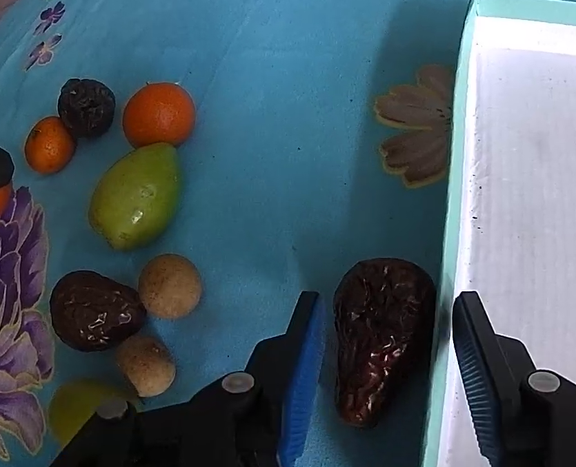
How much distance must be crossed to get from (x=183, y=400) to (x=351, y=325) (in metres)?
0.083

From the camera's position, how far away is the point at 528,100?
0.161 metres

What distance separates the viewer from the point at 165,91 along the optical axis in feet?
0.640

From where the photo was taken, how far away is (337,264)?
0.162 m

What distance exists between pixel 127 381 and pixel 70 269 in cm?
7.8

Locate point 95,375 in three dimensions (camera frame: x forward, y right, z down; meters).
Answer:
(0.175, -0.092, 0.065)

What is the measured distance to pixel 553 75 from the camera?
161 mm

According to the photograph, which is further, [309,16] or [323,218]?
[309,16]

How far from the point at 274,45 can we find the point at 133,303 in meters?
0.155

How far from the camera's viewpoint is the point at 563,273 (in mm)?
130

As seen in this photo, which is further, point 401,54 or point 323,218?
point 401,54

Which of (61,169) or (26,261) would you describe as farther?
(61,169)

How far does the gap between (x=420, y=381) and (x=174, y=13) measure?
0.277m

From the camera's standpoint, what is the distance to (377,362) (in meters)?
0.115

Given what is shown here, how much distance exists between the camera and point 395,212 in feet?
0.535

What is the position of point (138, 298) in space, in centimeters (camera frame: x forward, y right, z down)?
(17.4, -6.5, 2.8)

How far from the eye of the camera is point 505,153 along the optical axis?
155 mm
